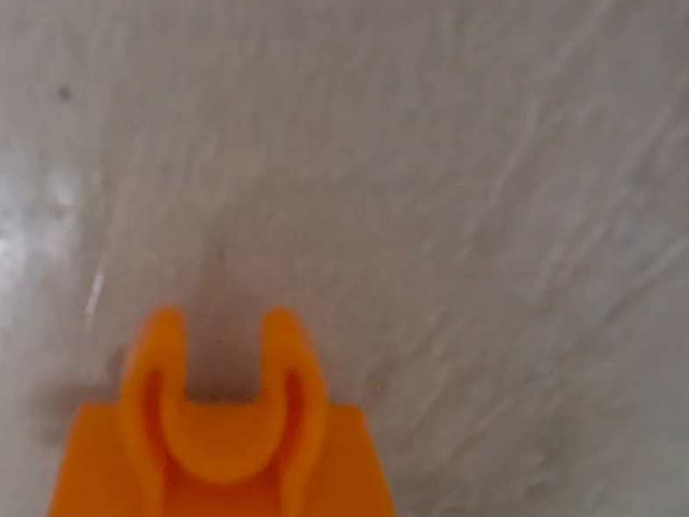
<question>distance from camera to point x=418, y=303?
a) 6.6 centimeters
b) 10.0 centimeters
c) 2.9 centimeters
d) 4.4 centimeters</question>
<answer>a)</answer>
<question>Could you estimate how far point x=267, y=321 is from the camera?
a) 59.1 centimeters
b) 28.0 centimeters
c) 6.3 centimeters
d) 13.3 centimeters</question>
<answer>c)</answer>
<question>Camera-to-point x=103, y=354 range?
a) 3.2 centimeters
b) 1.6 centimeters
c) 12.3 centimeters
d) 6.2 centimeters</question>
<answer>d)</answer>
<question>what depth is point x=560, y=370 at
a) 0.7 centimeters
b) 7.3 centimeters
c) 1.5 centimeters
d) 3.3 centimeters</question>
<answer>b)</answer>
<question>camera to point x=458, y=222 distance pls
a) 3.1 centimeters
b) 25.7 centimeters
c) 12.7 centimeters
d) 6.3 centimeters</question>
<answer>d)</answer>
<question>How much distance separates the camera from point x=518, y=404?
a) 10.8 centimeters
b) 7.5 centimeters</question>
<answer>b)</answer>
